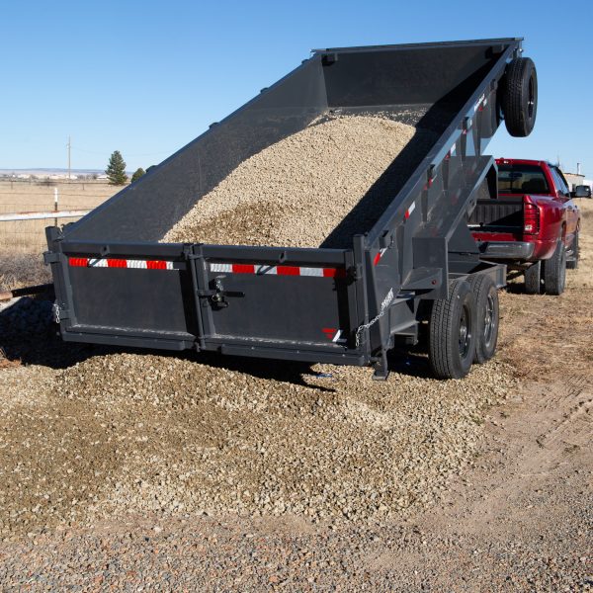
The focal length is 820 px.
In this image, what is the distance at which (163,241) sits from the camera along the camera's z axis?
23.7 ft

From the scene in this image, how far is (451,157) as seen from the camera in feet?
22.3

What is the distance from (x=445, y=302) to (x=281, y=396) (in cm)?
154

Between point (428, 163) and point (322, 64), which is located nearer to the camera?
point (428, 163)

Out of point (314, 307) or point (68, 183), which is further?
point (68, 183)

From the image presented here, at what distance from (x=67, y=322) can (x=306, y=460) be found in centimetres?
219

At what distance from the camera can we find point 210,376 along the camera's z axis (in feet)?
20.5

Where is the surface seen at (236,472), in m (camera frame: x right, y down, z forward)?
(-0.37, 1.08, 5.03)

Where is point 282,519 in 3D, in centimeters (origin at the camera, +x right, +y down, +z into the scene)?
(-8, 121, 448)

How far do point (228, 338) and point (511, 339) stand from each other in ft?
13.4

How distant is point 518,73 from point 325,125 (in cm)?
202

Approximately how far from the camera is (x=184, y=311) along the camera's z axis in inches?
231

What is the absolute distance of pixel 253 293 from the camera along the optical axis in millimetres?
5629

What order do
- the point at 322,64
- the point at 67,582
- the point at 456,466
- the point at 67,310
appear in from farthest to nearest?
the point at 322,64, the point at 67,310, the point at 456,466, the point at 67,582

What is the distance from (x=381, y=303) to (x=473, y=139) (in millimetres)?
2669

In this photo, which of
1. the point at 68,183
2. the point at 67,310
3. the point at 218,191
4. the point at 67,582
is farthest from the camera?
the point at 68,183

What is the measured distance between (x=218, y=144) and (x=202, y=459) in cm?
354

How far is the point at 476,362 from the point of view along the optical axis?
750 centimetres

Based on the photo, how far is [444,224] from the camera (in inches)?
263

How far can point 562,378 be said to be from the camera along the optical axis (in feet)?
24.2

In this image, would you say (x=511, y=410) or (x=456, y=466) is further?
(x=511, y=410)

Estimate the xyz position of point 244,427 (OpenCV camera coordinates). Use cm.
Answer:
(-36, 90, 568)

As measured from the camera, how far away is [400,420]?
5.93m
